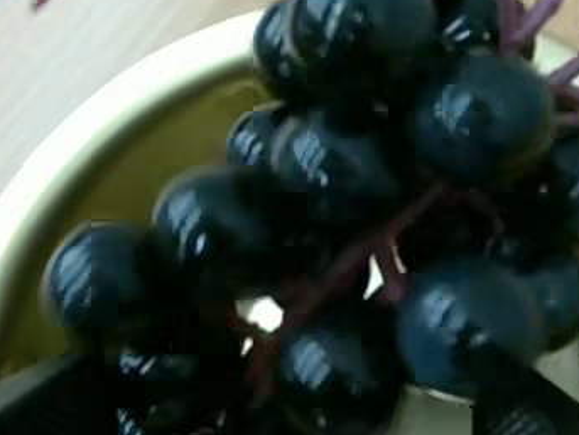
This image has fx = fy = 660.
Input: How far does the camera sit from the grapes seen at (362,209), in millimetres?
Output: 85 millimetres
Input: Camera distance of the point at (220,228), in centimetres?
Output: 8.9 centimetres
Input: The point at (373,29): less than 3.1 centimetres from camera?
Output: no
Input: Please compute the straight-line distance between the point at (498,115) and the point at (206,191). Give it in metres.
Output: 0.040 metres
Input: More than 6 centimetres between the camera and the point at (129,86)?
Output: yes
